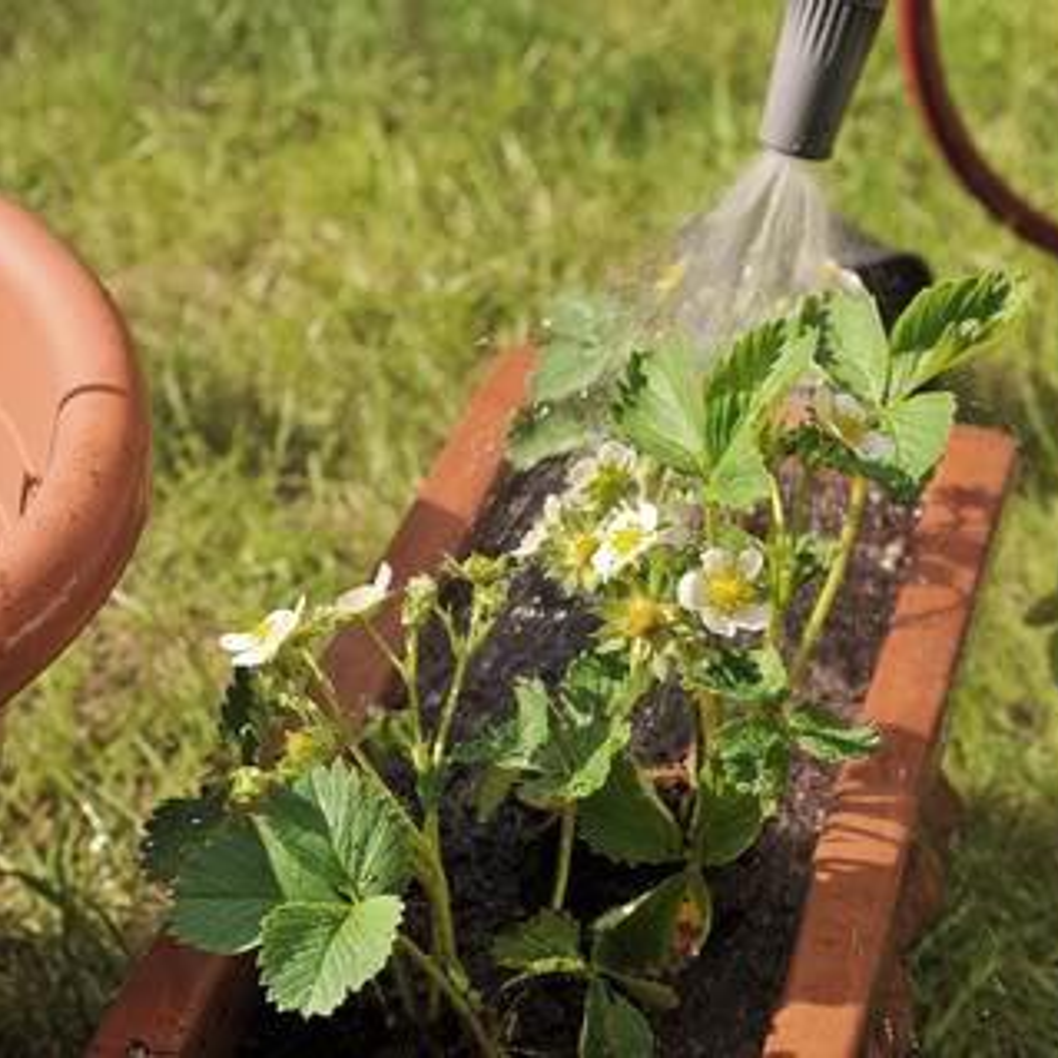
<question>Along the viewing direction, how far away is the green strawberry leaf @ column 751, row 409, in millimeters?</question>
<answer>Depth: 990 mm.</answer>
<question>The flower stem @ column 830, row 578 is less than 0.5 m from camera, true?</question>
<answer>No</answer>
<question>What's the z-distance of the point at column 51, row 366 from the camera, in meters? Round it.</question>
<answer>Somewhere near 0.98 m.</answer>
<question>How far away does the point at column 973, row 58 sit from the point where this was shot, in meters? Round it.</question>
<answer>Roughly 1.74 m.</answer>
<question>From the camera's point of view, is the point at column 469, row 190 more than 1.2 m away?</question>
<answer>Yes</answer>
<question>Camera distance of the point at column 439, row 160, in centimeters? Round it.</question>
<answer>Maybe 165 cm.</answer>
